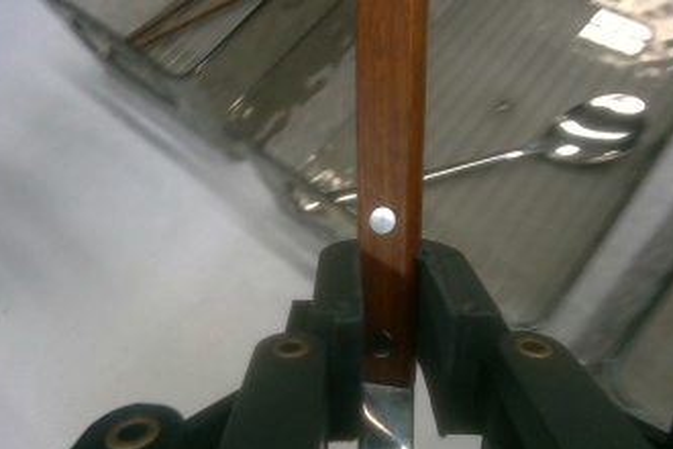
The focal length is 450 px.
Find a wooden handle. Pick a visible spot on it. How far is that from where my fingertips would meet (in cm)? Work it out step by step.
Where the fingertips would meet: pixel (383, 270), depth ≈ 11.2 cm
Wooden handle: pixel (398, 111), depth ≈ 8.0 cm
Ahead = object depth - fingertip depth = 8.0 - 11.2 = -3.2 cm
Right of the fingertips ≈ 0.0 cm
Down from the fingertips ≈ -3.1 cm
Total distance = √(ahead² + right² + down²) = √((-3.2)² + 0.0² + (-3.1)²) = 4.5 cm
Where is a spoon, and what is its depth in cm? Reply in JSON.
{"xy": [596, 131], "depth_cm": 24.5}
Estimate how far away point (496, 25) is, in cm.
28.5
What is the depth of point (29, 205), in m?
0.286
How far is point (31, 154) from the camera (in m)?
0.302
